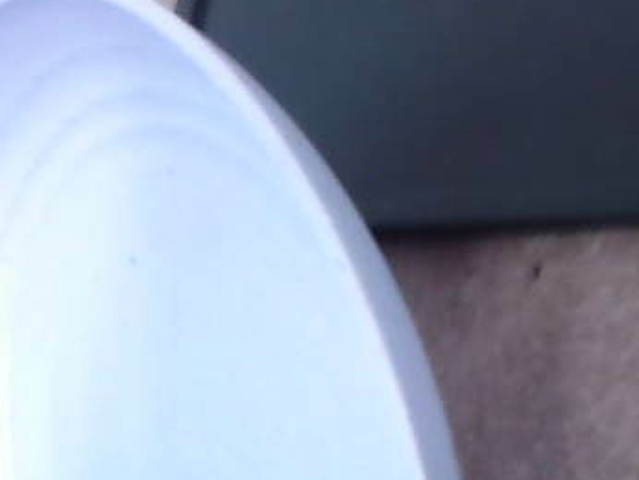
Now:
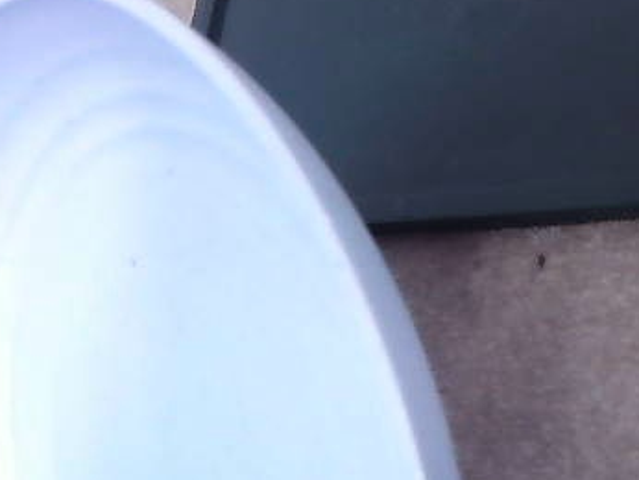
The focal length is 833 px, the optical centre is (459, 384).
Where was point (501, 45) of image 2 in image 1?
[495, 41]
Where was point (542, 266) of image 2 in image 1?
[537, 277]
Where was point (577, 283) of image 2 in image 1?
[573, 295]
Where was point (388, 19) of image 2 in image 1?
[378, 11]
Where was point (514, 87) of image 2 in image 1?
[509, 86]
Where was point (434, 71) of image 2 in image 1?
[426, 67]
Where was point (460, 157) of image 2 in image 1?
[452, 160]
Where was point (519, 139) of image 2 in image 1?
[514, 142]
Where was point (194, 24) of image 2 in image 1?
[178, 14]
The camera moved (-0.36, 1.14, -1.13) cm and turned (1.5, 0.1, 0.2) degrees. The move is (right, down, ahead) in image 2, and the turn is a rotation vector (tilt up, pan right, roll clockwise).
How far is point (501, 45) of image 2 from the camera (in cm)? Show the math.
Match in image 1: (495, 41)
Lens distortion: small
Without the rotation = (495, 41) rotated by (-1.5, -0.1, -0.2) degrees = (492, 66)
Shift in y = 66 - 45 = 21 px
Pixels from centre = 66 - 384 = -318 px
Depth = (focal length * move down - pixels from centre * move ahead) / shift = (833 * 1.14 - (-318) * (-1.13)) / 21 = (949.62 - 359.34) / 21 = 590.28 / 21 = 28.1 cm
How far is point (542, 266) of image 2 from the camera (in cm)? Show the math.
Match in image 1: (537, 277)
Lens distortion: small
Without the rotation = (537, 277) rotated by (-1.5, -0.1, -0.2) degrees = (535, 299)
Shift in y = 299 - 266 = 33 px
Pixels from centre = 299 - 384 = -85 px
Depth = (focal length * move down - pixels from centre * move ahead) / shift = (833 * 1.14 - (-85) * (-1.13)) / 33 = (949.62 - 96.05) / 33 = 853.57 / 33 = 25.9 cm
